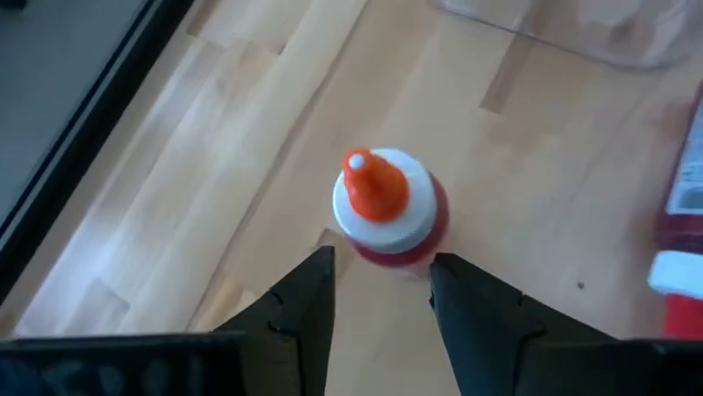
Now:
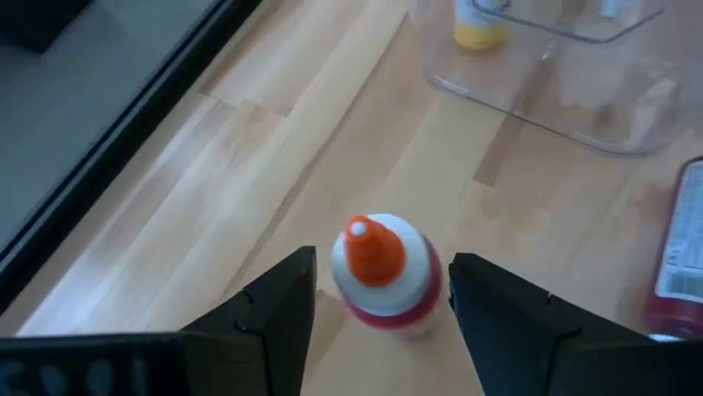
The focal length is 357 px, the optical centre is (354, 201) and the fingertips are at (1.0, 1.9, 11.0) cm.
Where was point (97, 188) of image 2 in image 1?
[96, 141]
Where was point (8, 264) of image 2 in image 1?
[17, 224]
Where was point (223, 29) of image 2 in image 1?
out of view
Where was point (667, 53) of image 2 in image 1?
out of view
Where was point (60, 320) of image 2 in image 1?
[79, 275]
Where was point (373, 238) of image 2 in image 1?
[375, 173]
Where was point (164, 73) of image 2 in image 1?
[145, 15]
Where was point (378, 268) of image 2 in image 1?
[380, 204]
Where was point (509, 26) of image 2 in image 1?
out of view
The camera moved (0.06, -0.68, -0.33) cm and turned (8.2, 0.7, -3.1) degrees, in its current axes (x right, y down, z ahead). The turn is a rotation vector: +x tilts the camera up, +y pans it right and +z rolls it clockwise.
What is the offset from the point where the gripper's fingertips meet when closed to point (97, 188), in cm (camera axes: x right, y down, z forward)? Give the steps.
Match in image 1: (96, 141)
Lens distortion: small
Without the rotation = (96, 141) rotated by (-8.2, -0.7, 3.1) degrees = (96, 179)
Shift in y = 179 - 188 = -9 px, too small to triangulate
Depth by eye ≈ 25.7 cm
Right of the camera ≈ -18.8 cm
Down from the camera ≈ -0.9 cm
Offset = (right, down, depth) - fingertips = (-18.8, -0.9, 25.7) - (1.0, 1.9, 11.0) = (-19.8, -2.8, 14.7) cm
Between the fingers? no
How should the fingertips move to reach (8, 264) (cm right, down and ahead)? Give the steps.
Match in image 1: (17, 224)
Lens distortion: small
Without the rotation = (17, 224) rotated by (-8.2, -0.7, 3.1) degrees = (1, 258)
Shift in x = 1 - 8 = -7 px, too small to triangulate
Depth by eye ≈ 23.1 cm
Right of the camera ≈ -22.7 cm
Down from the camera ≈ 4.1 cm
Offset = (right, down, depth) - fingertips = (-22.7, 4.1, 23.1) - (1.0, 1.9, 11.0) = (-23.7, 2.2, 12.1) cm
Between the fingers? no
